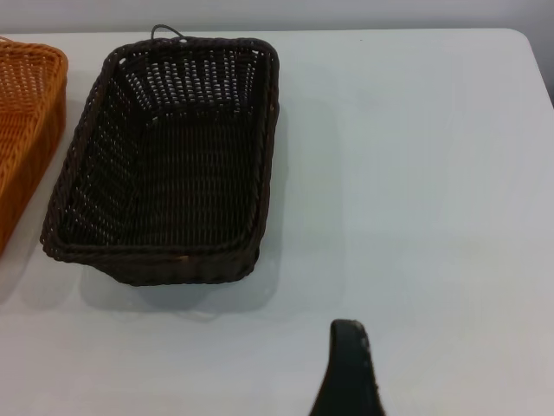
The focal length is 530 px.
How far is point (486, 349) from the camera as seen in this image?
48.1 cm

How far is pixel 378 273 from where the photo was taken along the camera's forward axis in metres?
0.527

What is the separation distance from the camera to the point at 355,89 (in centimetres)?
67.4

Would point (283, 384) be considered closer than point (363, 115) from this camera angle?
Yes

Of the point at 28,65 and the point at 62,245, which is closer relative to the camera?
the point at 62,245

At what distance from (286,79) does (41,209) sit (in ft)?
1.108

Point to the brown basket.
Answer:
(26, 113)

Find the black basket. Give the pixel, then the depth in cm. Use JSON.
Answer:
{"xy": [168, 165], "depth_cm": 60.8}

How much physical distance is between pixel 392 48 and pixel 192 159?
1.042 feet

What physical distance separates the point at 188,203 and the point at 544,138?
0.418 meters

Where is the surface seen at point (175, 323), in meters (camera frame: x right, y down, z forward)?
(-0.093, 0.106, 0.505)

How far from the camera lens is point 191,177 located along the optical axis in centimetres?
59.8

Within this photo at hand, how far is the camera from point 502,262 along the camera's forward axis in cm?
52.9

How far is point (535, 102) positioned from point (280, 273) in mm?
388

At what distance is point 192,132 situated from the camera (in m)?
0.636

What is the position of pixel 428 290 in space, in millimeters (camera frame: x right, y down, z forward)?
(151, 76, 514)

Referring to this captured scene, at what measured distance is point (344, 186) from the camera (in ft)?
1.930

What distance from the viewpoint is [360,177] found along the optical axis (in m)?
0.595
